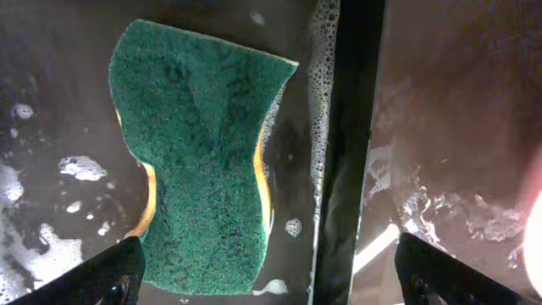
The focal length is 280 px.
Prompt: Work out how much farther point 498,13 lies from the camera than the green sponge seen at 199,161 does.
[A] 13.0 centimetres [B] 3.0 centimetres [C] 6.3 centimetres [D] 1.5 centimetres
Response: B

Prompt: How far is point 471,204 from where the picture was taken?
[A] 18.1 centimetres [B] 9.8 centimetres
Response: A

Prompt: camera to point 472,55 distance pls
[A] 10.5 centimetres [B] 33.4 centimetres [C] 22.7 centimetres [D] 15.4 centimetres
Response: D

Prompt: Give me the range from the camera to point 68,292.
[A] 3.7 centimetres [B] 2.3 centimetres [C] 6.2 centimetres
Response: C

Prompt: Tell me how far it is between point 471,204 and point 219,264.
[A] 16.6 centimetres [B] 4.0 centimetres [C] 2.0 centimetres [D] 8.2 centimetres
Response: A

